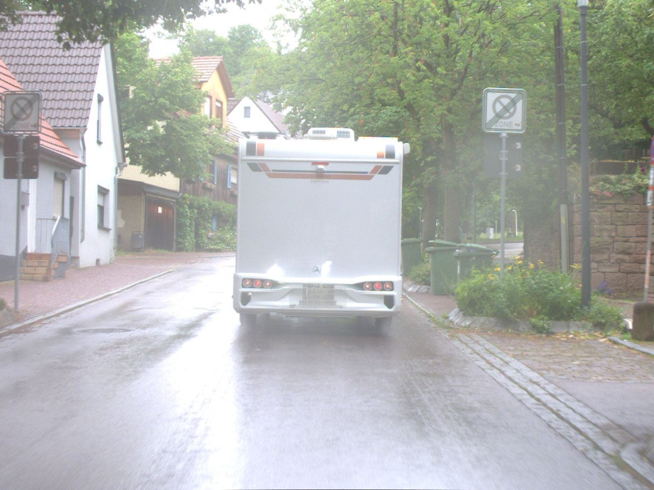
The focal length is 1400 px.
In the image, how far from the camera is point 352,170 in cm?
1818

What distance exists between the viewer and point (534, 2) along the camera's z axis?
32.4 m

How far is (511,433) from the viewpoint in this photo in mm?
10162

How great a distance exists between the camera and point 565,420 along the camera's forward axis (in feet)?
36.1

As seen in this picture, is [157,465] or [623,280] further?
[623,280]

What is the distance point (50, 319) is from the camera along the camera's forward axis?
21224 mm

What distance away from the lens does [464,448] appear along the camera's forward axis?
9.55m

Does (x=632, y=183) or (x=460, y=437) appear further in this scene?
(x=632, y=183)

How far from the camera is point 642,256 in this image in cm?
2933

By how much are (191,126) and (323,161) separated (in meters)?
36.6

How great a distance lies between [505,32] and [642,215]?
4961 millimetres

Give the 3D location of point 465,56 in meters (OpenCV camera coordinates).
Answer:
(3.18, -4.28, 32.04)

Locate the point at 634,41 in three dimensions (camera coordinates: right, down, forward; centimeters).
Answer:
(712, -469, 3236)

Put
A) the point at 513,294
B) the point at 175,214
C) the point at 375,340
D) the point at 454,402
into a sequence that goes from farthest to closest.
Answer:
the point at 175,214, the point at 513,294, the point at 375,340, the point at 454,402

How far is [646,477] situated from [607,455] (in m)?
0.90

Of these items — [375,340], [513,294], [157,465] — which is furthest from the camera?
[513,294]

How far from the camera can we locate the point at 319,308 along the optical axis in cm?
1810

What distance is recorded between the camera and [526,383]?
44.5 ft

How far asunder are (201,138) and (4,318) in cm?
3598

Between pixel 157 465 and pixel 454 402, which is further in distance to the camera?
pixel 454 402

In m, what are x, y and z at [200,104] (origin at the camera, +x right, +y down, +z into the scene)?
(-4.86, -5.37, 53.78)

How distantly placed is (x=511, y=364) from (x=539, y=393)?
276 centimetres

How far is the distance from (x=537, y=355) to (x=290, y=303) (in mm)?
3339
